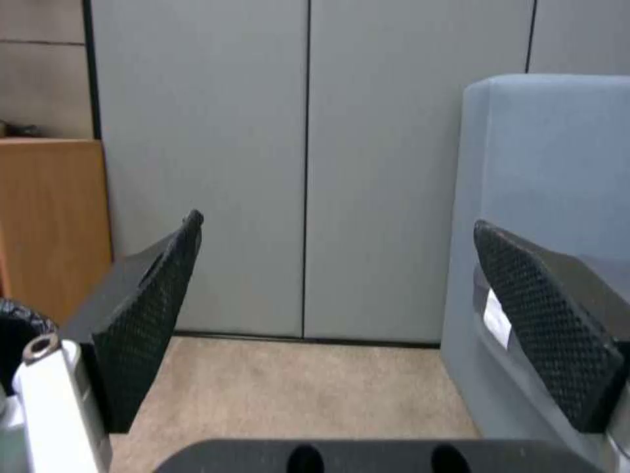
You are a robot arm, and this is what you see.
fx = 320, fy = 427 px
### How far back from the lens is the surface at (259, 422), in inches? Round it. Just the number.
26

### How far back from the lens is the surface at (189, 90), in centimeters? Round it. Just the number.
80

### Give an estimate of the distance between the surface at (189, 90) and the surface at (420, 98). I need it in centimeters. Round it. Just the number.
58

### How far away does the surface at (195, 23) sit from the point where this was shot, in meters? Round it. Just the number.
0.77

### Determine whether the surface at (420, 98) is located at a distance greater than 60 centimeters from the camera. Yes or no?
Yes.

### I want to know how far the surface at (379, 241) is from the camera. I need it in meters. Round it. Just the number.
0.86

